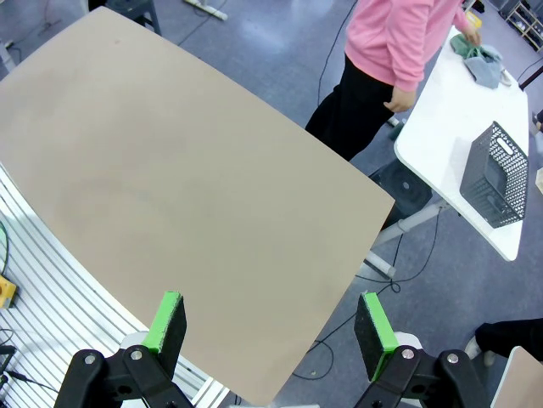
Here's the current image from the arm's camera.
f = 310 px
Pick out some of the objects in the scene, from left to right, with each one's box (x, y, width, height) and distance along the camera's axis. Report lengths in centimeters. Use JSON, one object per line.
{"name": "white table", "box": [0, 166, 229, 242], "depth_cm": 62.5}
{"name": "black stool", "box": [369, 159, 64, 71], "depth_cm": 136.1}
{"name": "white table", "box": [374, 28, 155, 233], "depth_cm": 97.5}
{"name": "green cloth", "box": [451, 34, 29, 26], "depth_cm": 116.2}
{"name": "dark gray plastic basket", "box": [460, 122, 69, 106], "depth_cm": 90.5}
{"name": "gray-blue cloth", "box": [464, 45, 39, 44], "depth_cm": 108.1}
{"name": "yellow object", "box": [466, 11, 17, 18], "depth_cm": 285.9}

